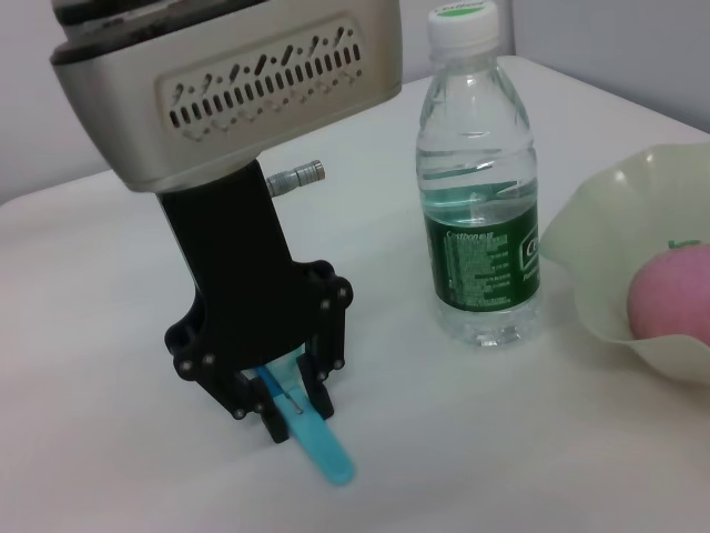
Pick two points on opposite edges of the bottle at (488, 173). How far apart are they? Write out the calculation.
True size: about 5.7 cm
Edge pixels: (418, 175), (536, 172)
Apparent size = sqrt((536 - 418)^2 + (175 - 172)^2) = 118 px
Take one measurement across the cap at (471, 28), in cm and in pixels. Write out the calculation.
True size: about 3.0 cm
Edge pixels: (430, 33), (498, 25)
Apparent size = sqrt((498 - 430)^2 + (33 - 25)^2) = 68 px
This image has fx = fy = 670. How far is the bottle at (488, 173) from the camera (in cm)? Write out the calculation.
Distance = focal length * true size / apparent size = 670 * 5.7 / 118 = 32.4 cm
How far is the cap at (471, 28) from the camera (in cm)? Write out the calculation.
Distance = focal length * true size / apparent size = 670 * 3.0 / 68 = 29.6 cm
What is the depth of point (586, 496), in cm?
28.8
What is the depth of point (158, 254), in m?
0.538
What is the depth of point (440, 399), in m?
0.350
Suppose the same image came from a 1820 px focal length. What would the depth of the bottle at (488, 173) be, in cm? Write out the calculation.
Distance = focal length * true size / apparent size = 1820 * 5.7 / 118 = 87.9 cm
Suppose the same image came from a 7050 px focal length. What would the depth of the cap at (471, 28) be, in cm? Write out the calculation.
Distance = focal length * true size / apparent size = 7050 * 3.0 / 68 = 311.0 cm
